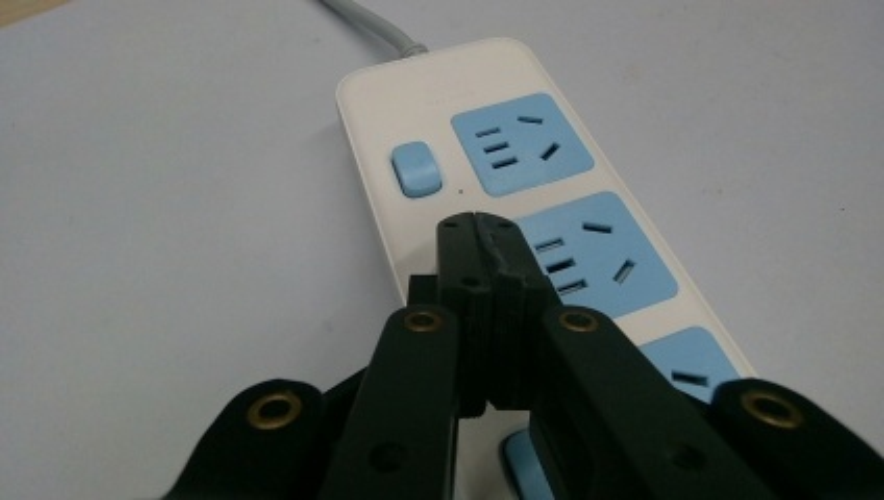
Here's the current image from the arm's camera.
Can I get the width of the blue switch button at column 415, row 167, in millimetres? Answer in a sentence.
In reality, the blue switch button at column 415, row 167 is 12 millimetres wide.
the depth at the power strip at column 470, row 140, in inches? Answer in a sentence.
The power strip at column 470, row 140 has a depth from the camera of 5.4 inches.
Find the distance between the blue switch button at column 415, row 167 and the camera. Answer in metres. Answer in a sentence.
The distance between the lens and the blue switch button at column 415, row 167 is 0.130 metres.
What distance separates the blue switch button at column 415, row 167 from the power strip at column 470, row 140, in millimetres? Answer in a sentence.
A straight line from the blue switch button at column 415, row 167 to the power strip at column 470, row 140 would be 20 millimetres long.
